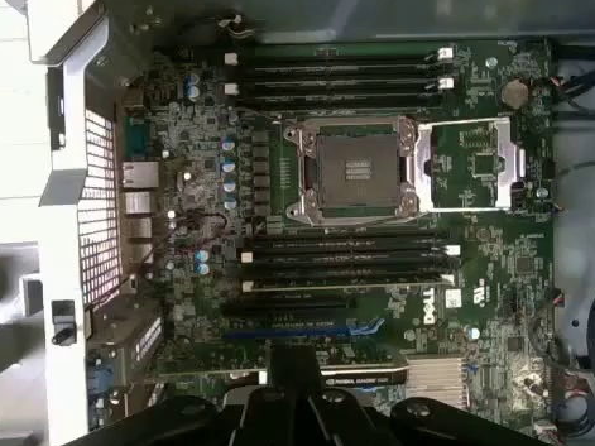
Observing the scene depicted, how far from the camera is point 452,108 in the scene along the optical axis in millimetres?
366

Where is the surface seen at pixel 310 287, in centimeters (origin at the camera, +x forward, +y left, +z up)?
(35.6, -0.8, -4.6)

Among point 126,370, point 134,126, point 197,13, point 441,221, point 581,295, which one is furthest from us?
point 581,295

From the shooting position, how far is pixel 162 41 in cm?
32.2

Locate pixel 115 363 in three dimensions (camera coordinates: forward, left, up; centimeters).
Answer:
(24.3, 9.1, -7.0)

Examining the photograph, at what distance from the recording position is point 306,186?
35.8 cm

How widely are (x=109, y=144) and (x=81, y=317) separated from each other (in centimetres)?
13.4

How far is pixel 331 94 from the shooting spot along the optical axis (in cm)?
35.7

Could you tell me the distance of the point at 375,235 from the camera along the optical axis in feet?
1.180

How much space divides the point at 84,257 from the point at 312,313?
18.9 cm

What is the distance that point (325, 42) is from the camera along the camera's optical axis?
354mm

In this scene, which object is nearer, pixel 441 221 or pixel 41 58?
pixel 41 58

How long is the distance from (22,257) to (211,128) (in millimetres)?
173

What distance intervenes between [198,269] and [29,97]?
18.3cm

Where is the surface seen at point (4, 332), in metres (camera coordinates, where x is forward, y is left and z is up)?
(0.345, 0.213, -0.080)

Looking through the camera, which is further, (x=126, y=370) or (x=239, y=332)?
(x=239, y=332)

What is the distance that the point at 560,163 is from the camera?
0.387m

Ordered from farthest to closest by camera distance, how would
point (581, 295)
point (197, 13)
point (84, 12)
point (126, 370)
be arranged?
point (581, 295)
point (197, 13)
point (126, 370)
point (84, 12)

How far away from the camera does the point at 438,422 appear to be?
10.4 cm

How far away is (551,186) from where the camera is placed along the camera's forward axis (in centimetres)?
37.4

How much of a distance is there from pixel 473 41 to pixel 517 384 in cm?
25.1
